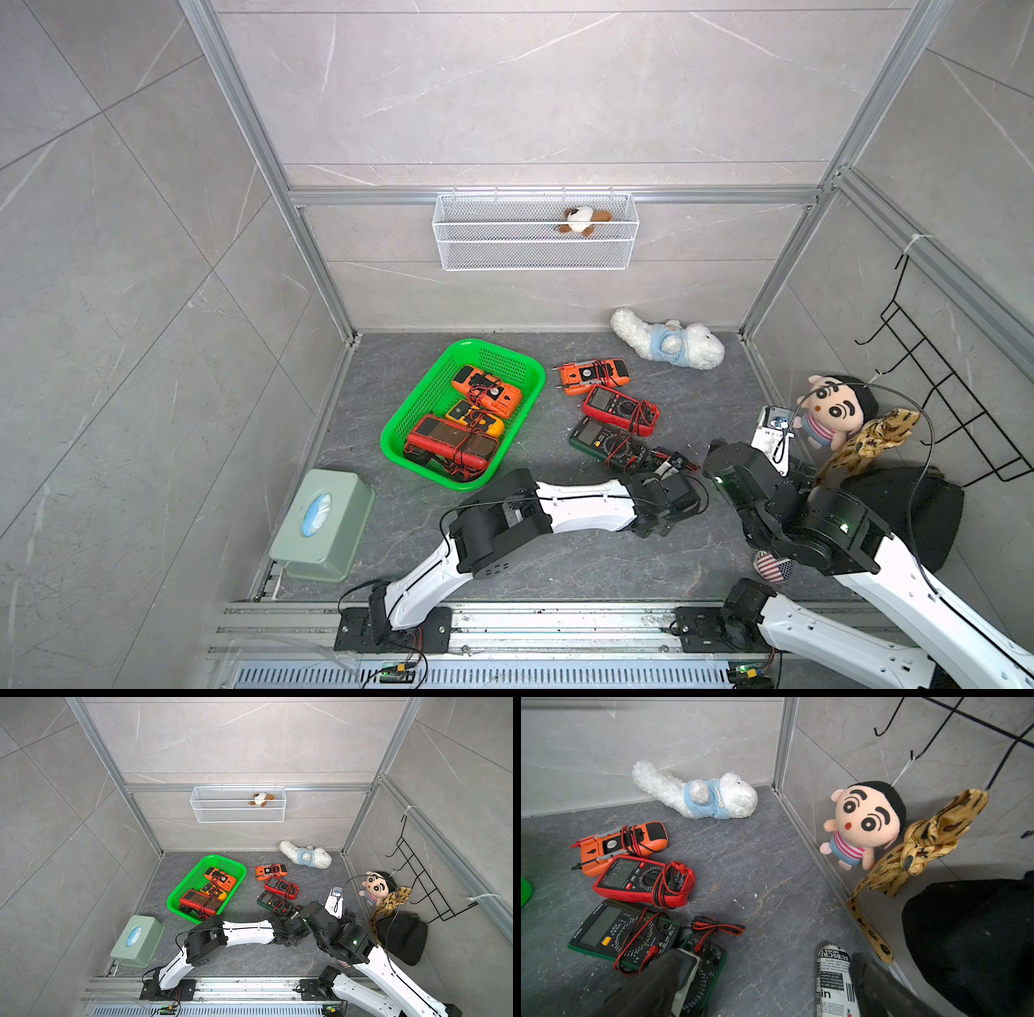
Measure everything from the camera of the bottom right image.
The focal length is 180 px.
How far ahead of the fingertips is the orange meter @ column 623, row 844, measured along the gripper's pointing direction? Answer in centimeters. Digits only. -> 30.0
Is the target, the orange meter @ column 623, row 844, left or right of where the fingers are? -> left
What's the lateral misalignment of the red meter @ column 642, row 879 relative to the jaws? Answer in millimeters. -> left by 244
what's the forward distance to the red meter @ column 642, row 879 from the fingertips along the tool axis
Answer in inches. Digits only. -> 9.0
